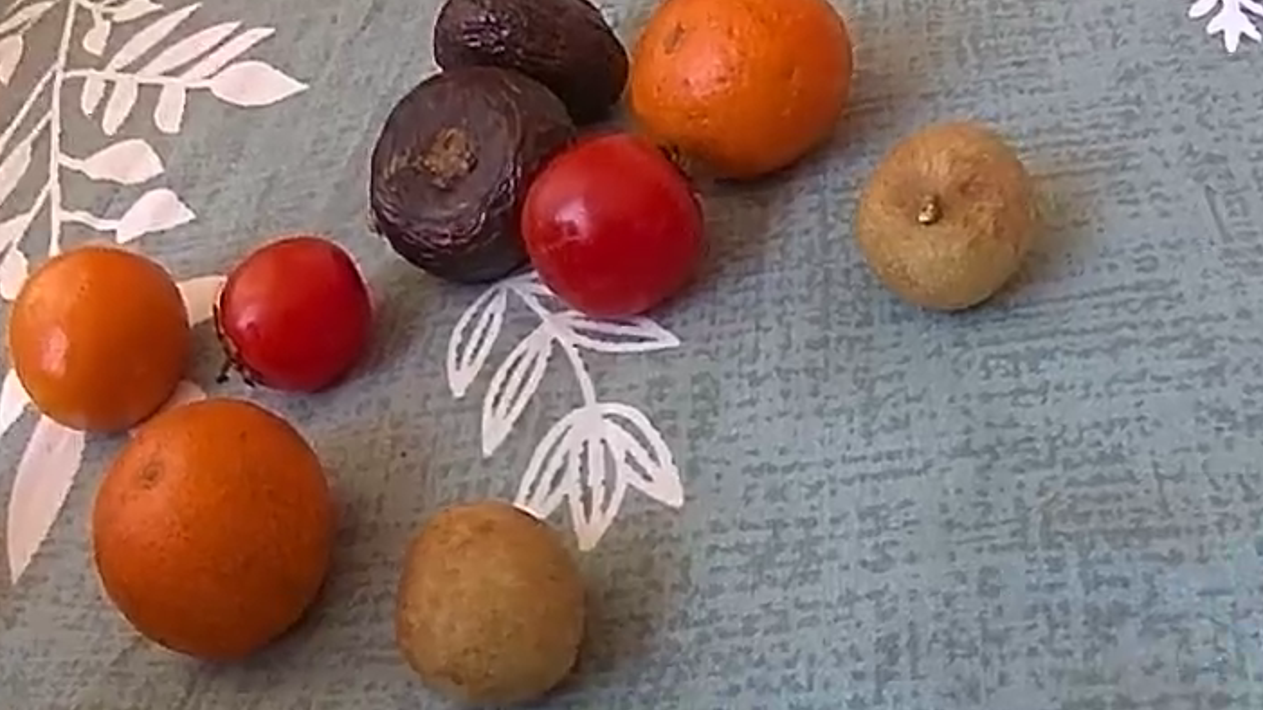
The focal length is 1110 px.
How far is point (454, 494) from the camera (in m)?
0.169
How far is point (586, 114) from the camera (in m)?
0.212
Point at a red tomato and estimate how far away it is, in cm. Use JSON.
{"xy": [609, 215], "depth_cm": 16.9}
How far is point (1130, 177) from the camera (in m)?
0.177
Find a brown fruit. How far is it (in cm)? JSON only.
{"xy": [490, 599], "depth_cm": 13.1}
